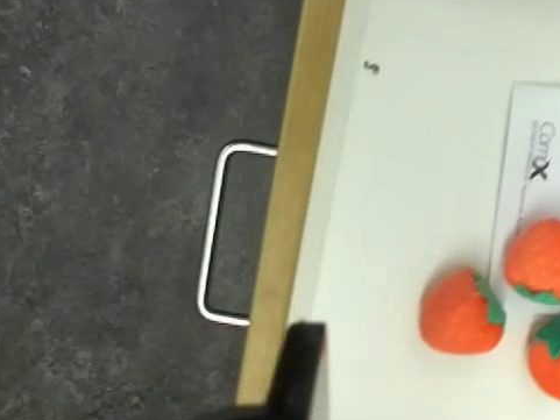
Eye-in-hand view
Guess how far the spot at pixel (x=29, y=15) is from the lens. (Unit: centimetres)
124.0
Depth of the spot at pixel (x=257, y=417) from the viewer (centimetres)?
12.0
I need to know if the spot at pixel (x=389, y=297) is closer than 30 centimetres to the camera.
no
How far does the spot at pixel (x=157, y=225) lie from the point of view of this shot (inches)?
51.4
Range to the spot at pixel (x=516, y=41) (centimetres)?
50.2
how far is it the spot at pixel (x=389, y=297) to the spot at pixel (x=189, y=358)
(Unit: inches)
33.7
